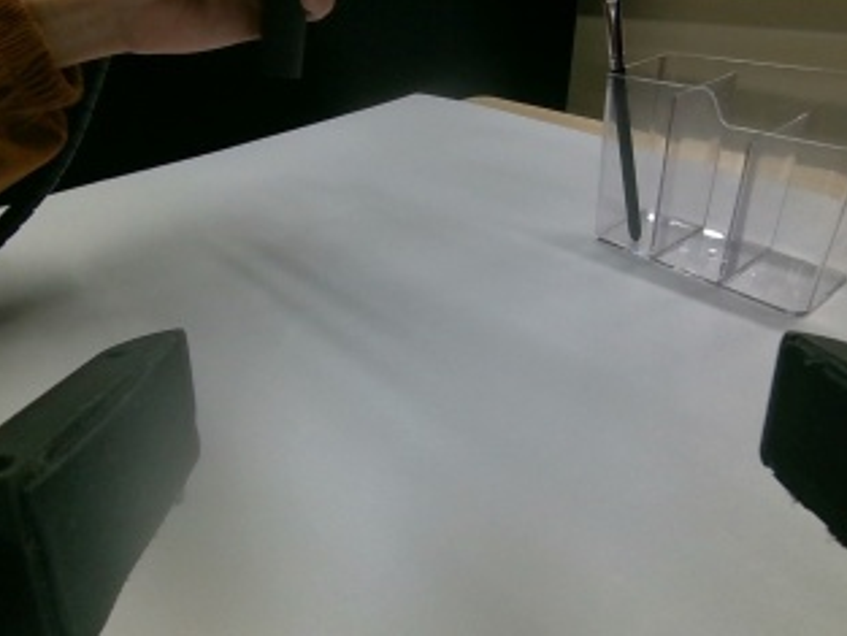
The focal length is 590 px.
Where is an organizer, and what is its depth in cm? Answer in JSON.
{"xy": [764, 142], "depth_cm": 26.4}
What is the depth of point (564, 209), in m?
0.408
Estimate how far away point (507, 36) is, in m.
1.228
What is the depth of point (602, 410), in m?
0.247
